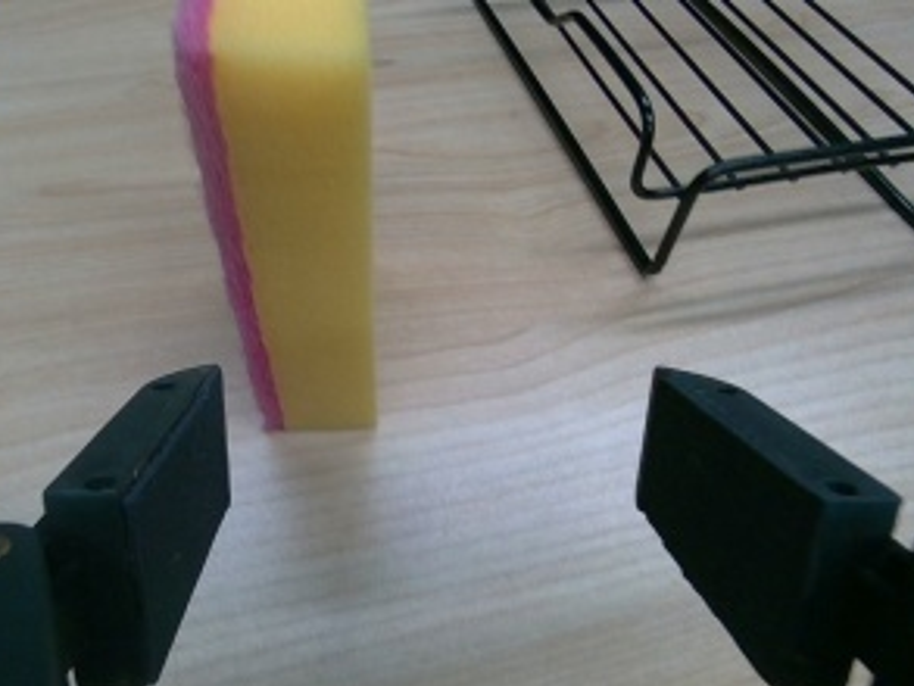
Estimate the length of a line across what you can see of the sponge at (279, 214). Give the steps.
Physical size ≈ 2.9 cm
Opposite edges: (210, 216), (369, 213)
Size in pixels = √((369 - 210)² + (216 - 213)²) = 159 px
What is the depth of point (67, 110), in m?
0.27
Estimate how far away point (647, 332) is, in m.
0.21
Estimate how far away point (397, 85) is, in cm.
28.3
